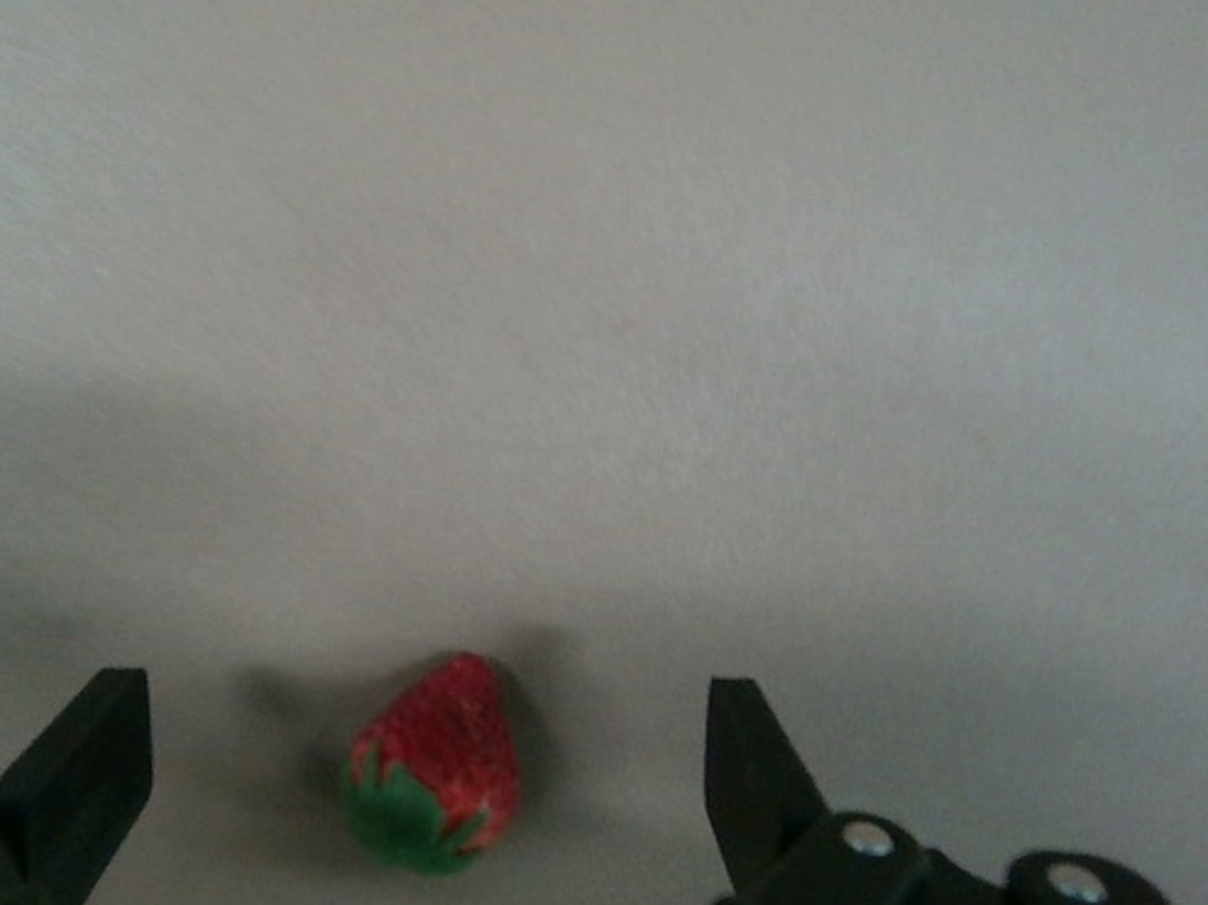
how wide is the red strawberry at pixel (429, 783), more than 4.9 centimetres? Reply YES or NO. NO
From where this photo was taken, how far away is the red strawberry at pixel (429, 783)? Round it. 16 centimetres.
